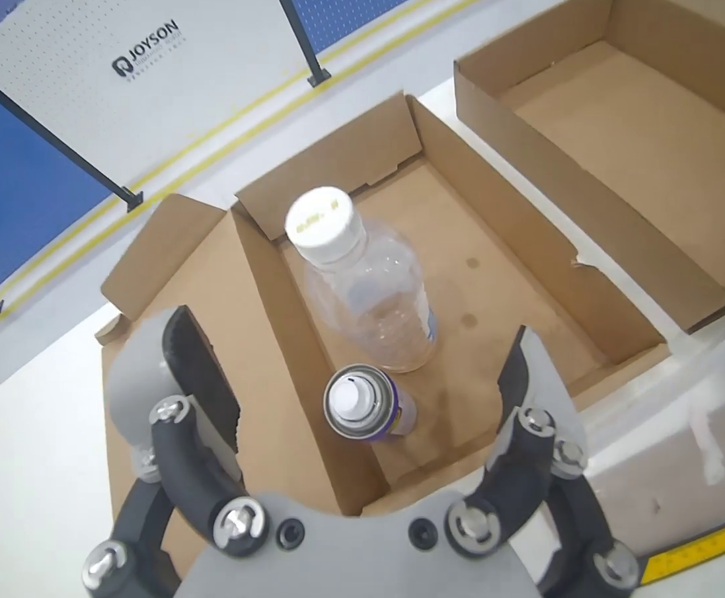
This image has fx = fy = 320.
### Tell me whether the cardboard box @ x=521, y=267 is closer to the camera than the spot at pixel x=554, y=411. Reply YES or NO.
NO.

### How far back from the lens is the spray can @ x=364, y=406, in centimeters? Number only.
16.8

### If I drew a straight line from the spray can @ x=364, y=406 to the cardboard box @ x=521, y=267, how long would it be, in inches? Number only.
7.8

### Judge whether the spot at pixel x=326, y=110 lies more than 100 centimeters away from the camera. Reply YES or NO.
YES.

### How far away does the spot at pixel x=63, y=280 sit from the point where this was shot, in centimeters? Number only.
200.3

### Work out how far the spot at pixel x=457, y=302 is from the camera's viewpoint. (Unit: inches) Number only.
11.3

